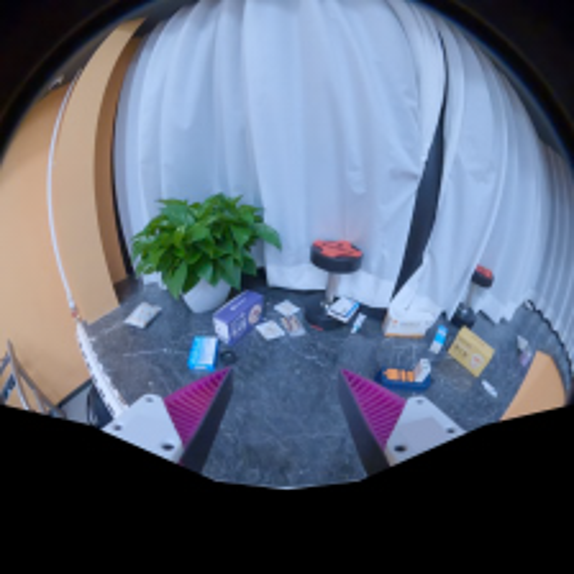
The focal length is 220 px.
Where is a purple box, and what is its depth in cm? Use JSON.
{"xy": [239, 313], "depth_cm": 64.9}
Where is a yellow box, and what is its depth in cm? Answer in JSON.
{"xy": [470, 352], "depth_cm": 54.1}
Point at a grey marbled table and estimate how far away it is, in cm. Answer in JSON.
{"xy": [288, 424], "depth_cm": 44.7}
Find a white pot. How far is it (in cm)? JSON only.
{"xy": [206, 298], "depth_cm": 73.1}
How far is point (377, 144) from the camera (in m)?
0.44
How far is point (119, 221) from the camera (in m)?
0.81
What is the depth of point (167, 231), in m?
0.55
